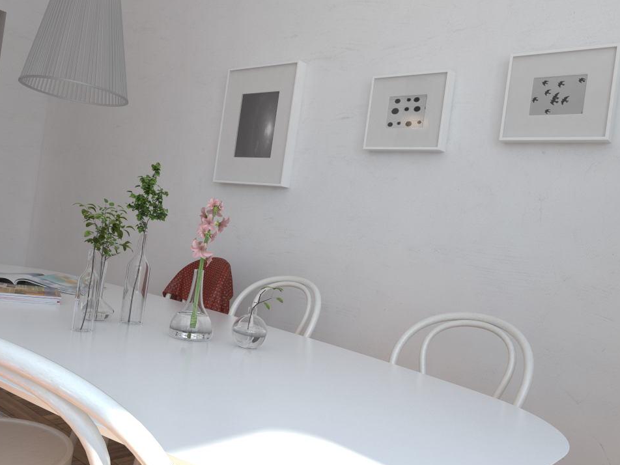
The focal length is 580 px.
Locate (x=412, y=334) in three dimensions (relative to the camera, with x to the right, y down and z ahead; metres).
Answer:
(0.28, 0.28, 1.58)

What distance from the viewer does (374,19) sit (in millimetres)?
2225

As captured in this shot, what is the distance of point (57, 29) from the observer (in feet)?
5.53

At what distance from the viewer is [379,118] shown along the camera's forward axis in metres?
2.11

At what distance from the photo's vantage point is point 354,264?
7.11 ft

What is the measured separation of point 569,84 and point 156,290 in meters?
2.08

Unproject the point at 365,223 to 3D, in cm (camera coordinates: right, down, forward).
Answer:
(21, -3, 215)

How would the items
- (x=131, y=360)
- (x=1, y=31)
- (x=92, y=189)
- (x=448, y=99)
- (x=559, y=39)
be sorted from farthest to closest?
(x=1, y=31) → (x=92, y=189) → (x=448, y=99) → (x=559, y=39) → (x=131, y=360)

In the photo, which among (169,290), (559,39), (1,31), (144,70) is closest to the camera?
(559,39)

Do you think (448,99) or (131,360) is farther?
(448,99)

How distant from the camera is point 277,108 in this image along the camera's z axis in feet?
7.99

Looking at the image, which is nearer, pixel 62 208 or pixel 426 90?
pixel 426 90

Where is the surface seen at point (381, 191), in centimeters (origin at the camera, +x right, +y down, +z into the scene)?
(26, -15, 212)

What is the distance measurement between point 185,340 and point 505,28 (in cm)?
141

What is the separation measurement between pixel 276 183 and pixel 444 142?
739mm

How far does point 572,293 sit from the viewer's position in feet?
5.51

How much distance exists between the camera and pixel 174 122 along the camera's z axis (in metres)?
2.95

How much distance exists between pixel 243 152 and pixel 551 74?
130 cm

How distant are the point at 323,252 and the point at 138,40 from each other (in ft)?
5.96

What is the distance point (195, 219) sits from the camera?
277 cm

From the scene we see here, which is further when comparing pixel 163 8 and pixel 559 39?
pixel 163 8

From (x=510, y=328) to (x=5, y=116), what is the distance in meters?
3.44

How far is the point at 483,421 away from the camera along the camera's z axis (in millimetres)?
1018
